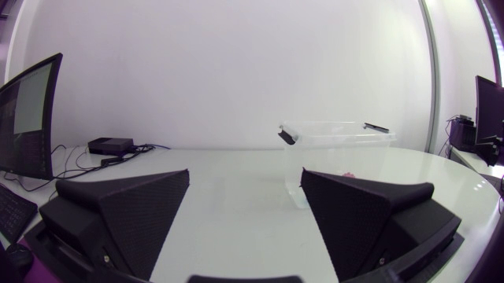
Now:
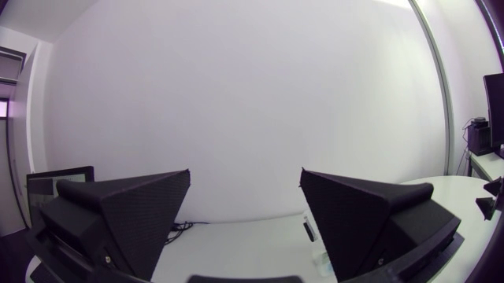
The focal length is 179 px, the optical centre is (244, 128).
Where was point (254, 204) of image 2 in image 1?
[222, 129]
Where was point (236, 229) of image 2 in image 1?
[198, 154]
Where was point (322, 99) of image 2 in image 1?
[310, 33]
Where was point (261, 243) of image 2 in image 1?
[224, 167]
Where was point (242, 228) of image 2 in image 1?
[206, 154]
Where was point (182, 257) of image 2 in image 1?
[132, 174]
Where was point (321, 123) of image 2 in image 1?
[306, 55]
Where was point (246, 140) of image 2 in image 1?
[225, 55]
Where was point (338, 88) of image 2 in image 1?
[327, 28]
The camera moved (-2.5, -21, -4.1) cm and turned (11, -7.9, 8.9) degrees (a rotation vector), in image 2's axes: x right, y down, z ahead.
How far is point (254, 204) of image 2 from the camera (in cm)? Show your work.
Match in image 1: (222, 129)
Lens distortion: too large to triangulate
Estimated depth: about 80.9 cm
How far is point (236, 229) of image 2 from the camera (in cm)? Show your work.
Match in image 1: (198, 154)
Lens distortion: too large to triangulate
Estimated depth: about 75.2 cm
